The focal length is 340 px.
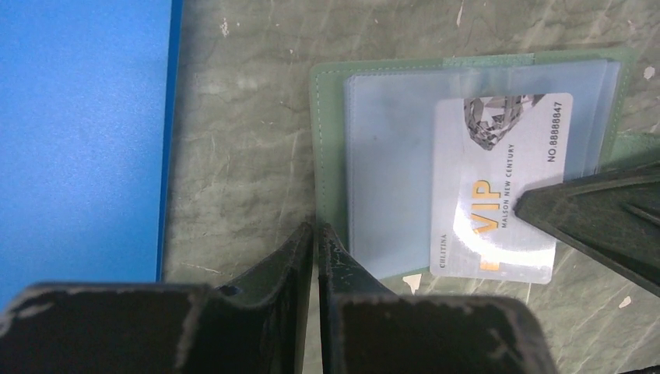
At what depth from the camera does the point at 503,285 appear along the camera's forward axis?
0.198 metres

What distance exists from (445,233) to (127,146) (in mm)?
139

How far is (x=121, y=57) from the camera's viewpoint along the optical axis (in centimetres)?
11.0

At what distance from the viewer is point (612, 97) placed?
0.169 m

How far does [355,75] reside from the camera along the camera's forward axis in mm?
133

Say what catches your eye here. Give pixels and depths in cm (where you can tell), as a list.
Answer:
- clear pocket [389, 156]
- card holder [328, 141]: 14.0 cm

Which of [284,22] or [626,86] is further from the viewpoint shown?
[626,86]

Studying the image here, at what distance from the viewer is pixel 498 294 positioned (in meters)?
0.200

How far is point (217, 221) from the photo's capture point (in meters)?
0.141

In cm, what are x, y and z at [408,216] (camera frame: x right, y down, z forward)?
(3.7, 1.3, 15.6)

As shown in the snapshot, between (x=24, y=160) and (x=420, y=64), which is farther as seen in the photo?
(x=420, y=64)

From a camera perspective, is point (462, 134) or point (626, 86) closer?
point (462, 134)

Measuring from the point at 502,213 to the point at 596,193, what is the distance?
35 millimetres

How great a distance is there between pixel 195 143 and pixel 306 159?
0.143 feet

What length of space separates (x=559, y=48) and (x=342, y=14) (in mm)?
106

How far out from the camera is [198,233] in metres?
0.140

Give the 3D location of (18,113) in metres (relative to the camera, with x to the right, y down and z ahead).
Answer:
(-0.100, -0.024, 0.107)

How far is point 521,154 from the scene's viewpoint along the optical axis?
0.467 ft
